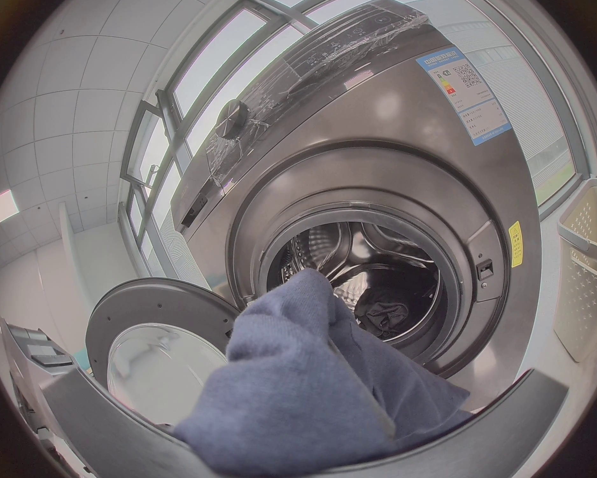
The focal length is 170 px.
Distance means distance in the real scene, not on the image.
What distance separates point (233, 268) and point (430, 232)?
31.9 centimetres

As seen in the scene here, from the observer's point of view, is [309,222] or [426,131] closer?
[426,131]

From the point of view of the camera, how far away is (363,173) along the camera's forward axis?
0.167 metres

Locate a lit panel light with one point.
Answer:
(4, 206)

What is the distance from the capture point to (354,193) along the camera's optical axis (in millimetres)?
180

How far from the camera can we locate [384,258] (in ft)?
1.451

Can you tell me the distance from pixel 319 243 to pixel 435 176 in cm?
41.6

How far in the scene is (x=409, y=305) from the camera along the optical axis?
283 millimetres

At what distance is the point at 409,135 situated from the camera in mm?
130

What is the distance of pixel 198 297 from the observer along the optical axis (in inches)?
10.55

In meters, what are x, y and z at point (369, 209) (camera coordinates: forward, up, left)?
(0.173, 0.033, -0.079)

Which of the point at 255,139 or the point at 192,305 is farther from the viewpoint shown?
the point at 192,305

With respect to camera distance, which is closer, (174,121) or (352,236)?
(352,236)

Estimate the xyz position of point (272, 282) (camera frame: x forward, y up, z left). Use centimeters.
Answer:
(28.5, -7.7, 4.7)

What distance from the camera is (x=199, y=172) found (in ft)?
0.875

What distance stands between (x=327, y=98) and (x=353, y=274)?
46.3 centimetres

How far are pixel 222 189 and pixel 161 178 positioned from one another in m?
2.045

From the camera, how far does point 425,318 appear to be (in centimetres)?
24.1
